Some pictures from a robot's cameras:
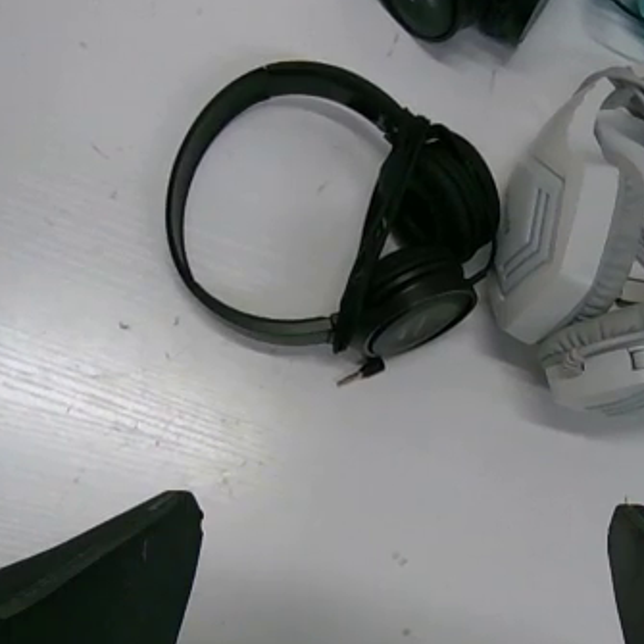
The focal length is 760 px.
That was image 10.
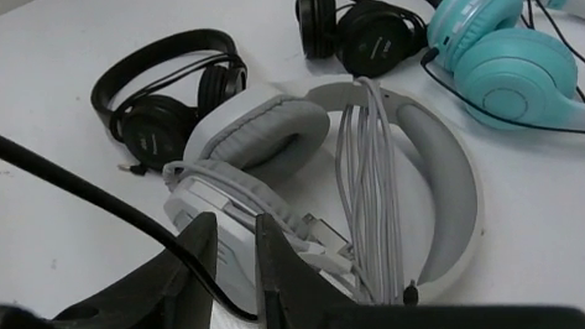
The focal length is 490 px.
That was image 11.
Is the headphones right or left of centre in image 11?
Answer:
left
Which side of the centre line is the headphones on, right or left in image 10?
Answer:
right
